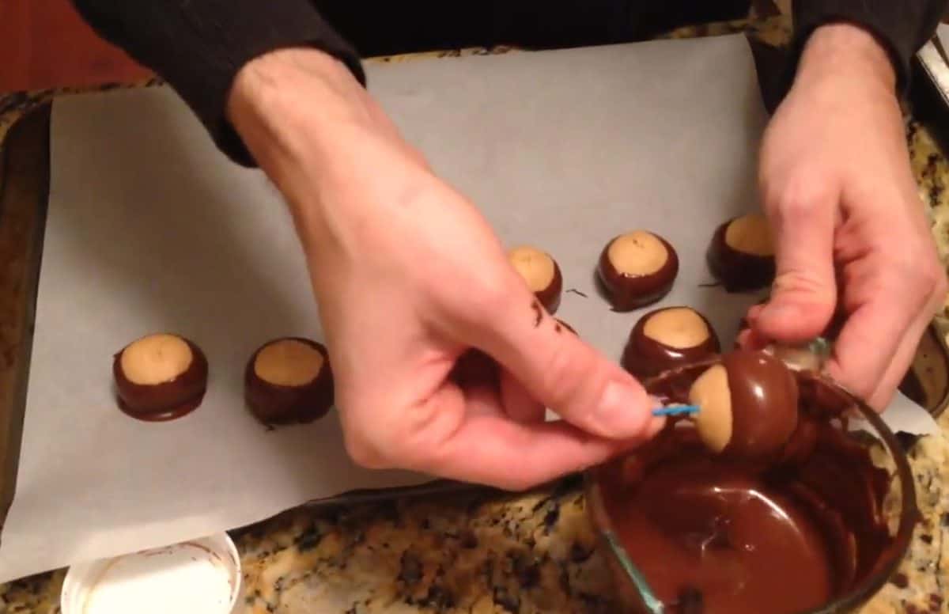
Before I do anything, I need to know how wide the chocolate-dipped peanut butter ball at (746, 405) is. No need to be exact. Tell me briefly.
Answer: The chocolate-dipped peanut butter ball at (746, 405): about 3 centimetres.
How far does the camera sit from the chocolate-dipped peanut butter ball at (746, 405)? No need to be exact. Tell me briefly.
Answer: 43 centimetres, roughly.
